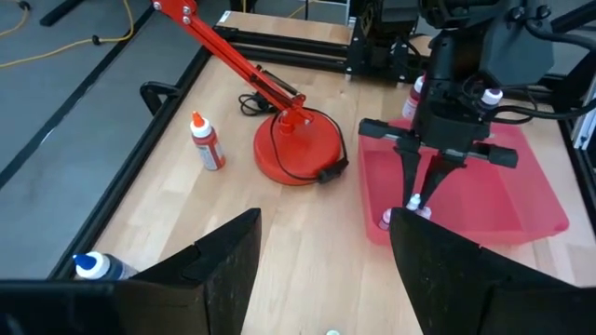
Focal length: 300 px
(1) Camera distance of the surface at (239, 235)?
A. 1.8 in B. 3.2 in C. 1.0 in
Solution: B
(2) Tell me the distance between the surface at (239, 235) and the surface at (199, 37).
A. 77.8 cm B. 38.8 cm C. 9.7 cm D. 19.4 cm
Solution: B
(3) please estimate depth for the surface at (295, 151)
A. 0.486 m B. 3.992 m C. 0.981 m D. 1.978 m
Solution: A
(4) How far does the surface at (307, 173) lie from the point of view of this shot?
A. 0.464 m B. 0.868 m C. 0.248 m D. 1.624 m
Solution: A
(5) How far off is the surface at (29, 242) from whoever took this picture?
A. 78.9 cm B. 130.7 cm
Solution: B
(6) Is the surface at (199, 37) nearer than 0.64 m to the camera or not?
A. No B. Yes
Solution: B
